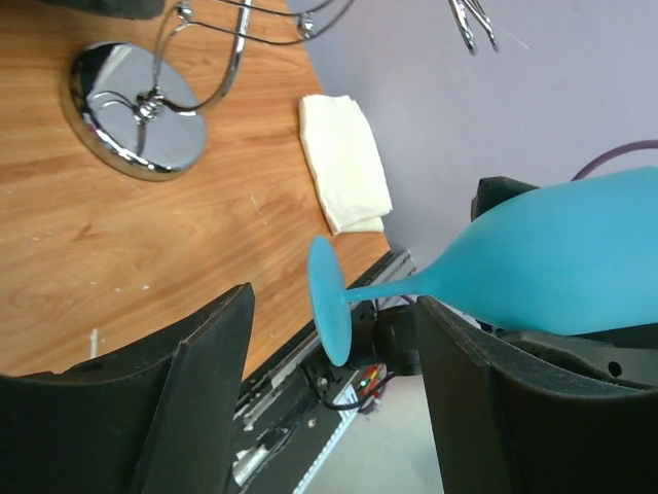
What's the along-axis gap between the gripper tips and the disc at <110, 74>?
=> about 292 millimeters
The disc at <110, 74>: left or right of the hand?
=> left
